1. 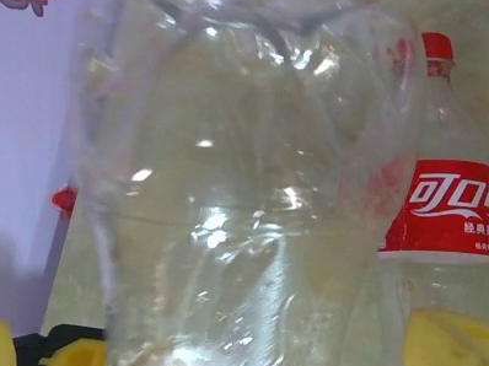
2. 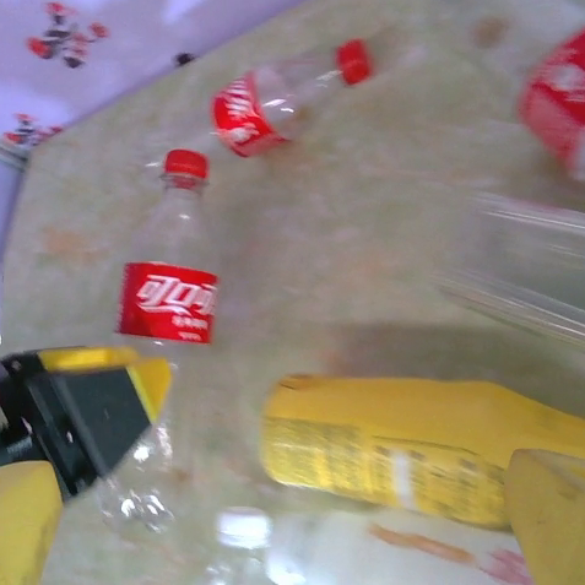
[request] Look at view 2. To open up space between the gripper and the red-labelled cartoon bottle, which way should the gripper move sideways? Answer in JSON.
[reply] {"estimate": "right"}
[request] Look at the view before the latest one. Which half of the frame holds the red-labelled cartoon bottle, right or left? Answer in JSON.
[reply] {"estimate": "right"}
